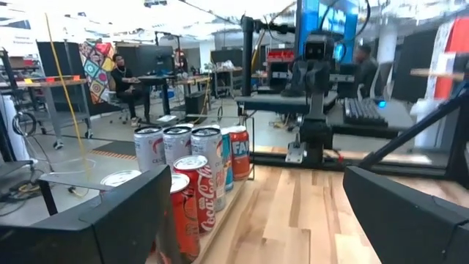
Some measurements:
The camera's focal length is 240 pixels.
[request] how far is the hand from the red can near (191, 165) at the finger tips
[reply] ~27.6 cm
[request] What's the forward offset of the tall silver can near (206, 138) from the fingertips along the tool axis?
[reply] ~28.8 cm
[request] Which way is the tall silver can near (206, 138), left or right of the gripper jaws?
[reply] left
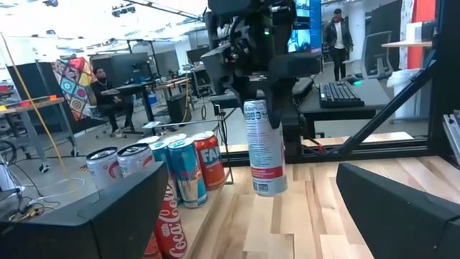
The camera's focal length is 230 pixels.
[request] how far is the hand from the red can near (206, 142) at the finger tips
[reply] ~39.5 cm
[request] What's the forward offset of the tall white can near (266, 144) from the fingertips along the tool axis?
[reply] ~23.3 cm
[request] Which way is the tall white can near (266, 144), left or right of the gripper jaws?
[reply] right
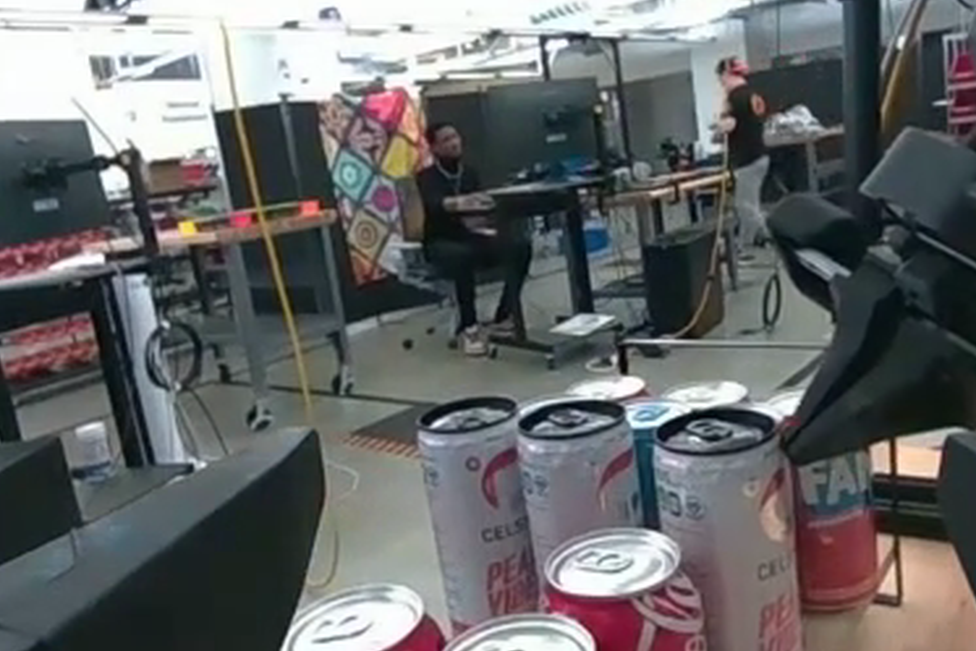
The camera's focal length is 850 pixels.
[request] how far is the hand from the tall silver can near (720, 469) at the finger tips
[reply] ~26.2 cm
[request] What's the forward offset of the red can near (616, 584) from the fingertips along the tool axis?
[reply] ~16.9 cm
